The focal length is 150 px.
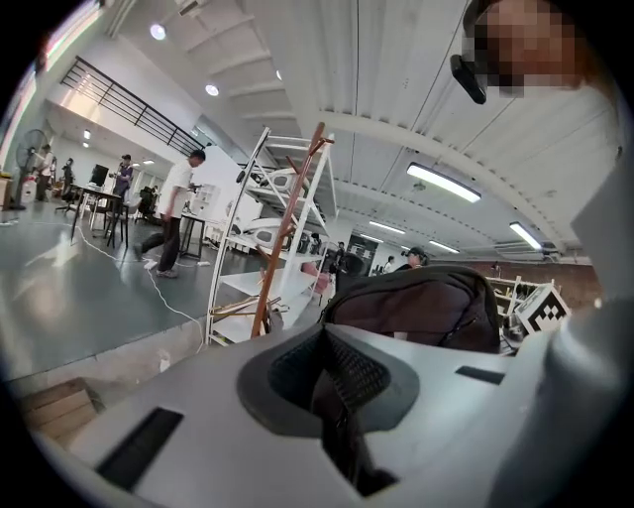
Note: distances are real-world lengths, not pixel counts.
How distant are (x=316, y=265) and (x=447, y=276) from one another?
3.064 metres

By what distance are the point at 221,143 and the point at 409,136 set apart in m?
6.610

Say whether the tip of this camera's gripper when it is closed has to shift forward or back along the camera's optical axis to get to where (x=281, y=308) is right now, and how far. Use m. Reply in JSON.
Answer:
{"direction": "forward", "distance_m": 0.634}

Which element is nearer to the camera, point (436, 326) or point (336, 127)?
point (436, 326)

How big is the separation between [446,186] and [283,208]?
223.1cm

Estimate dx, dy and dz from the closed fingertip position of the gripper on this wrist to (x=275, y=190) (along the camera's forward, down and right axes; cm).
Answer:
(90.9, -50.6, -32.7)

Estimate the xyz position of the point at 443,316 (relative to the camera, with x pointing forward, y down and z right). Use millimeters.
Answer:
(158, 85, 165)

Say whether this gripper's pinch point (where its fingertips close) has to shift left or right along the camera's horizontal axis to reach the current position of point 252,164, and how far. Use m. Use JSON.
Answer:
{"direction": "left", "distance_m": 0.561}

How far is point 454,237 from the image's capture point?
4038 mm

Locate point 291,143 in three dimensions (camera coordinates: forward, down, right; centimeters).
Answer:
(107.0, -90.2, -23.2)

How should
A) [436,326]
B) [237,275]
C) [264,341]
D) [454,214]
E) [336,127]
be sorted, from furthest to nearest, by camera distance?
[454,214]
[336,127]
[237,275]
[436,326]
[264,341]

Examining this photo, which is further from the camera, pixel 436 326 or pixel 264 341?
pixel 436 326

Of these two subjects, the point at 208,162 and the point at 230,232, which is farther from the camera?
the point at 208,162

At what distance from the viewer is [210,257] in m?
2.880

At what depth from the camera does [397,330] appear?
0.610ft

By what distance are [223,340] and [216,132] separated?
270.78 inches

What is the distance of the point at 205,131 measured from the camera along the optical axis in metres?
3.975

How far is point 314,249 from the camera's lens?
92.16 inches

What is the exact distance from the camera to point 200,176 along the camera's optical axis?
4.494 meters

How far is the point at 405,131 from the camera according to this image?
143.6 centimetres

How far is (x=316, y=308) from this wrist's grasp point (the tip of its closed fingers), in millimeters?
2944

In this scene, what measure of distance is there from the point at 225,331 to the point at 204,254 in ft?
8.395

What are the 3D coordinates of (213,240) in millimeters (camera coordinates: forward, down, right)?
(4104, -366, -3322)

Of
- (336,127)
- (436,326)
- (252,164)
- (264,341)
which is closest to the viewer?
(264,341)

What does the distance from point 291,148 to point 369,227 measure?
14.559ft

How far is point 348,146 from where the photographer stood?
7.172 feet

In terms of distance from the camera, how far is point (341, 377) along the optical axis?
0.080 meters
